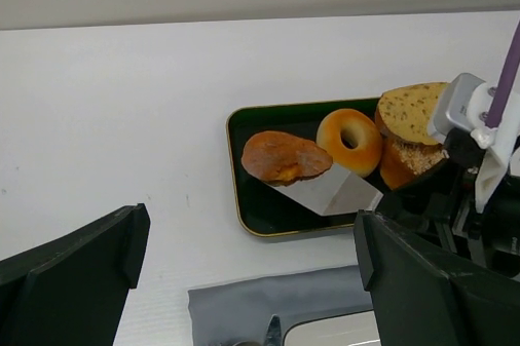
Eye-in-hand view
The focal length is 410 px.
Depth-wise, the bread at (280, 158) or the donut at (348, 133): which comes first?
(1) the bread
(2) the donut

(1)

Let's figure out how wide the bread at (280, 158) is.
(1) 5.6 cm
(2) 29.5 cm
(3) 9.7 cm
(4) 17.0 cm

(1)

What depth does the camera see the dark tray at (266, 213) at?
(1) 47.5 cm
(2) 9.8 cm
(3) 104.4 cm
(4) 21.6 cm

(1)

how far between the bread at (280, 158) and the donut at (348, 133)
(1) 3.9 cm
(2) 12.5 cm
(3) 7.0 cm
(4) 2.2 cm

(2)

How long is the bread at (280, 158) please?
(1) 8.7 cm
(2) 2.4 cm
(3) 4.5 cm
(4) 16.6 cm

(1)

